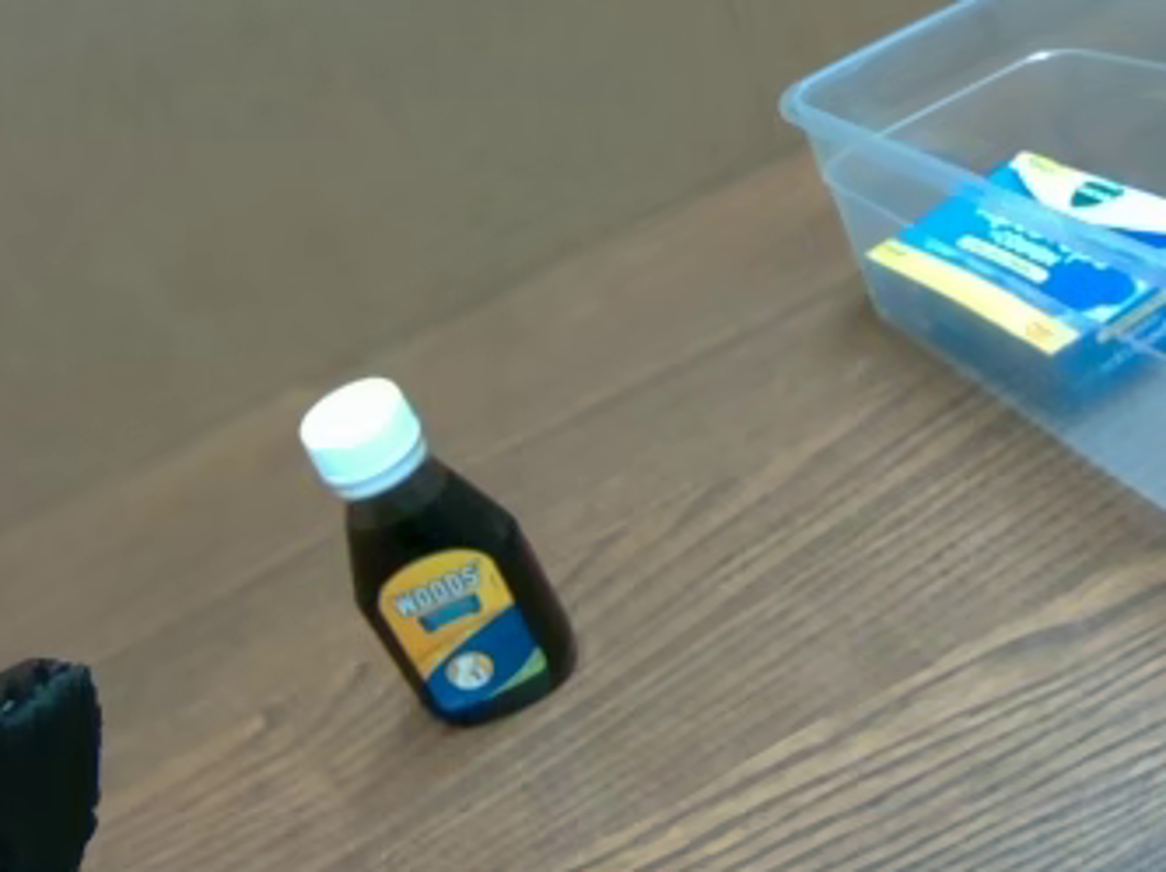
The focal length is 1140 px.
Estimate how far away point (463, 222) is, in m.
0.606
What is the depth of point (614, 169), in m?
0.619
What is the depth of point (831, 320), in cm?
47.5
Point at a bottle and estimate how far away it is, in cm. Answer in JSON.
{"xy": [460, 604], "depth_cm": 32.6}
